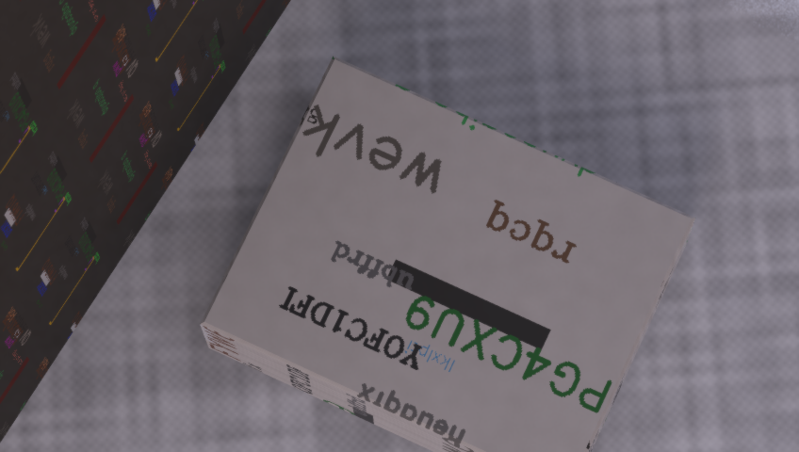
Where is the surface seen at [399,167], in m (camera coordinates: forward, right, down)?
(0.664, 0.000, -0.014)

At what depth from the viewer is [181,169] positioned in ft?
2.275

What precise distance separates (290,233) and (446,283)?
0.123ft

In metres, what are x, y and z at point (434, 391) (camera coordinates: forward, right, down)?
(0.651, 0.008, 0.037)

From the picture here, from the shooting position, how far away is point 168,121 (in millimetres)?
656

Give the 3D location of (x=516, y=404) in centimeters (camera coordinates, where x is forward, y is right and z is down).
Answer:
(65.0, 2.6, 4.0)

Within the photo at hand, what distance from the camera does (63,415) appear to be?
0.679 metres

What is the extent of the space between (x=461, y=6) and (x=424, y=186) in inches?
2.40

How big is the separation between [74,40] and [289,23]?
0.154 metres

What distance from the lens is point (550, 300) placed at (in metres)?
0.655

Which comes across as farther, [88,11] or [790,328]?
[790,328]

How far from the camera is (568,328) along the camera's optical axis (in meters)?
0.654

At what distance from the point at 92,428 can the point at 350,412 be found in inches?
2.39

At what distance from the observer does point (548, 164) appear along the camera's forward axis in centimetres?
66.3

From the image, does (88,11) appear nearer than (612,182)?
Yes

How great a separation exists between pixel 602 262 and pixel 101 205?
11.5 cm

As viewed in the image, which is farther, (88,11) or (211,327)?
(211,327)

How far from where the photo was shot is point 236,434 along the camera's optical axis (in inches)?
26.68

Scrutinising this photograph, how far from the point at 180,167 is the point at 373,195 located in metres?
0.056

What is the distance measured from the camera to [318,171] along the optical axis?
66.4 centimetres

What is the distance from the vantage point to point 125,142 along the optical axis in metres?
0.631
